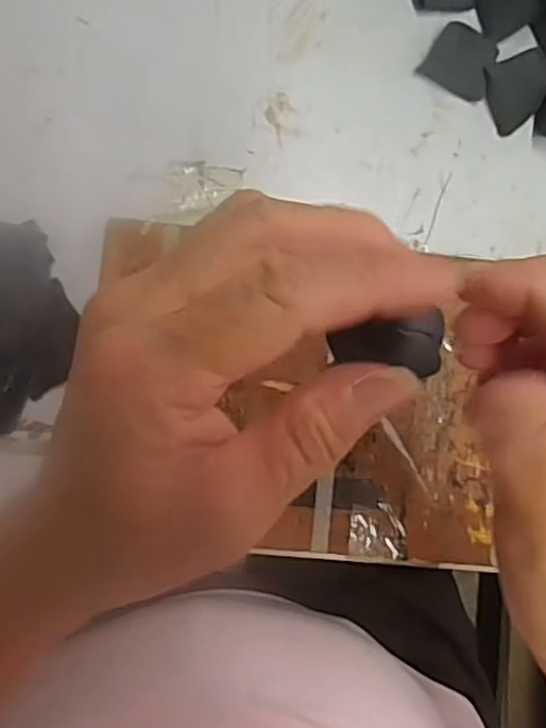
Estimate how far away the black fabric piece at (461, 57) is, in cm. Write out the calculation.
Endpoints: (422, 60), (484, 97)
Real span ≈ 4.5 cm
Span in the image = sqrt((484 - 422)^2 + (97 - 60)^2) = 72 px
Focal length ≈ 680 px
Depth = focal length * real span / span in the image = 680 * 4.5 / 72 = 42.5 cm
